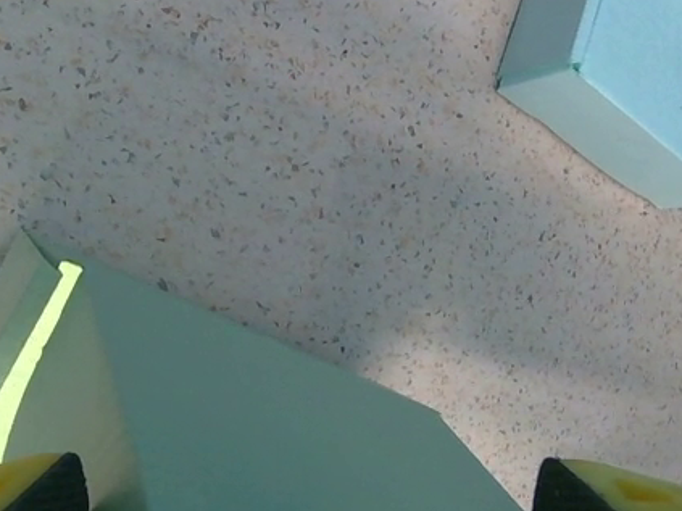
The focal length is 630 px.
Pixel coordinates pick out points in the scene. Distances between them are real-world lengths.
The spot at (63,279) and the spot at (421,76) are 6.7in apart.
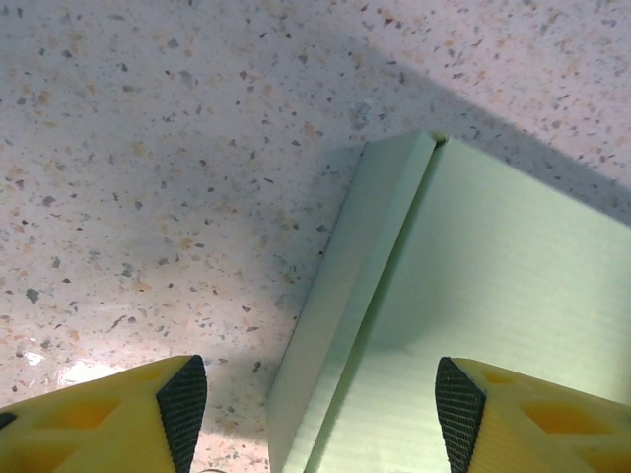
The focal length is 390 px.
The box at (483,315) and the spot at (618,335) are 2.1in apart.
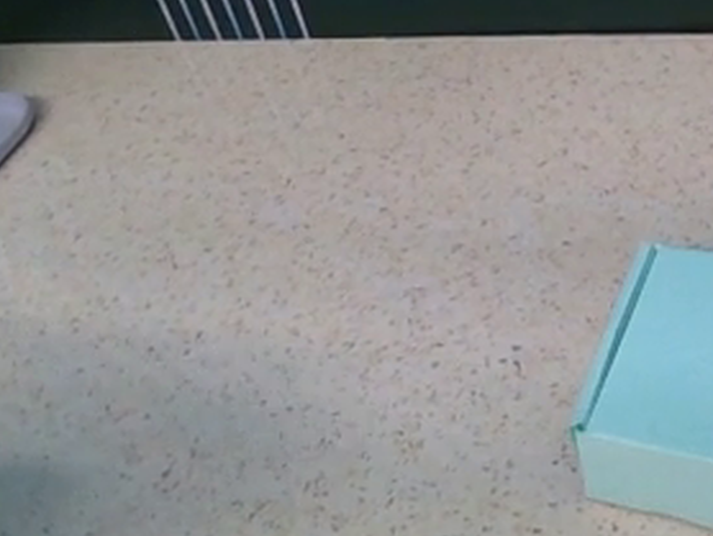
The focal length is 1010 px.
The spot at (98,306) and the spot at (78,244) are 2.5in apart.
